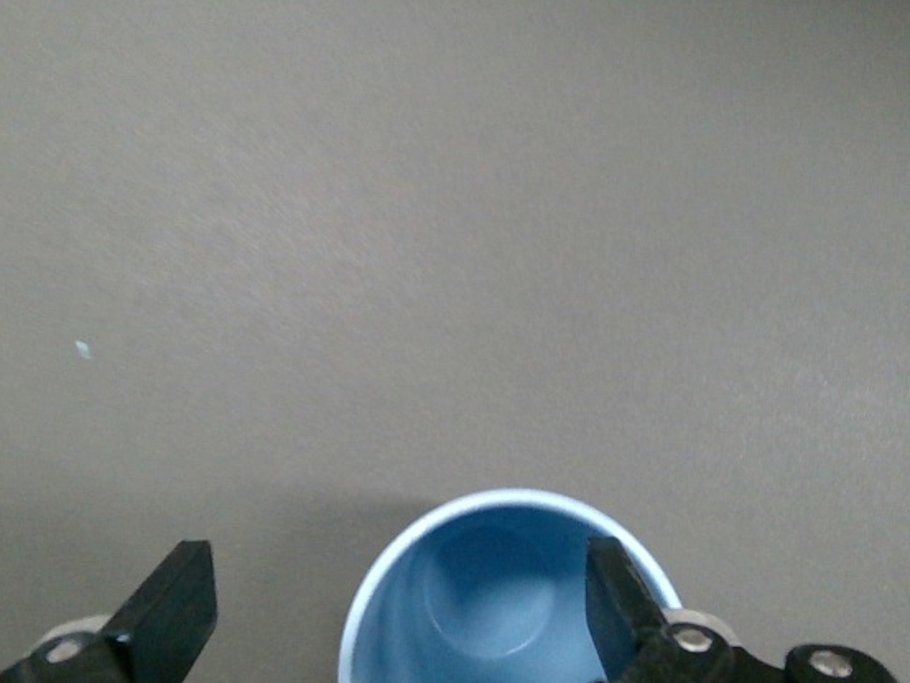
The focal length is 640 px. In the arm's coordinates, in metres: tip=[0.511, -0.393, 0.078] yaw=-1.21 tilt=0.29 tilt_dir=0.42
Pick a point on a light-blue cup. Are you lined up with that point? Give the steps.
Light-blue cup: pixel (464, 636)
Spot straight below the gripper: (420, 546)
Offset right in the picture ~ 0.015 m
Offset up in the picture ~ -0.034 m
Picture right, in the arm's axes = (cos(yaw), sin(yaw)) = (cos(-1.21), sin(-1.21)) = (0.353, -0.936)
Picture up, in the arm's axes = (-sin(yaw), cos(yaw)) = (0.936, 0.353)
Move = offset right * picture right + offset up * picture up = 0.015 * (0.353, -0.936) + (-0.034) * (0.936, 0.353) = (-0.027, -0.026) m
Target = tip + move = (0.511, -0.393) + (-0.027, -0.026) = (0.484, -0.419) m
Length of the move = sqrt((-0.027)**2 + (-0.026)**2) = 0.037 m
Lined up (within 0.02 m)? 0.037 >= 0.02, so no
